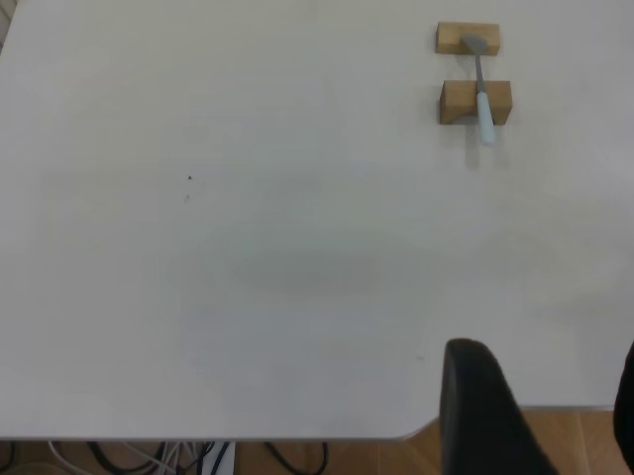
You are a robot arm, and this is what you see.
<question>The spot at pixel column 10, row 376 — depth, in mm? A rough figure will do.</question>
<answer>480</answer>
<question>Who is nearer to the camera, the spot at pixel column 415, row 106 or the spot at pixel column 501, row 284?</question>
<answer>spot at pixel column 501, row 284</answer>
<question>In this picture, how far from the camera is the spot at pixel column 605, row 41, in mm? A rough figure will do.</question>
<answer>619</answer>
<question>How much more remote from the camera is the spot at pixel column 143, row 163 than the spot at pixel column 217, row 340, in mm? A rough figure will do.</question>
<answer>75</answer>
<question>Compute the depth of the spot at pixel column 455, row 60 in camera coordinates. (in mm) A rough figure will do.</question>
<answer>611</answer>
